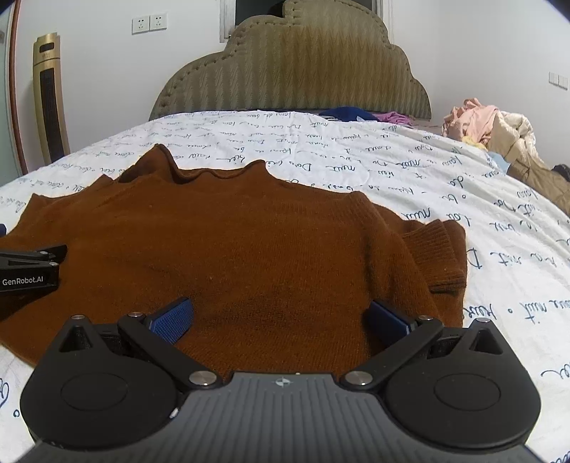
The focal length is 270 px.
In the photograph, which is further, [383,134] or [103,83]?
[103,83]

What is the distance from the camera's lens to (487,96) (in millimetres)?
1351

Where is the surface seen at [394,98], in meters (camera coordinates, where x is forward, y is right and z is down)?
(1.607, 0.812, -1.017)

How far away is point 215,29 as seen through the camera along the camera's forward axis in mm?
982

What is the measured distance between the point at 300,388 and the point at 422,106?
2.363m

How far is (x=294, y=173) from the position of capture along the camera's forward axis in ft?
1.132

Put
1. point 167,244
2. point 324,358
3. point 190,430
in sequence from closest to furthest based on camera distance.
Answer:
point 190,430 < point 324,358 < point 167,244

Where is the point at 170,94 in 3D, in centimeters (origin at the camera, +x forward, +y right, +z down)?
(102.4, -51.7, -66.8)

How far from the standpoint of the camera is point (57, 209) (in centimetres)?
22.4

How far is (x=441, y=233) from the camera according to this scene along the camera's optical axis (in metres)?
0.167

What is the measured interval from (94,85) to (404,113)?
79.75 inches

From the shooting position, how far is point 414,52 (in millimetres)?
1499

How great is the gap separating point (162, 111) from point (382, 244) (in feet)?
4.039

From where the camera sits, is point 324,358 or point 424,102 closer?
point 324,358

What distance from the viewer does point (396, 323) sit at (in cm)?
9.5

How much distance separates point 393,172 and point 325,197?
161mm

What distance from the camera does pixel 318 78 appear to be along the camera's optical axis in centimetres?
130.7

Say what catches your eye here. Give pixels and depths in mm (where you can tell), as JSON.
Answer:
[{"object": "brown knit sweater", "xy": [249, 242]}, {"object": "white bedsheet", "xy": [356, 157], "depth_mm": 420}, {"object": "padded olive headboard", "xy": [292, 67], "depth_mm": 1210}]
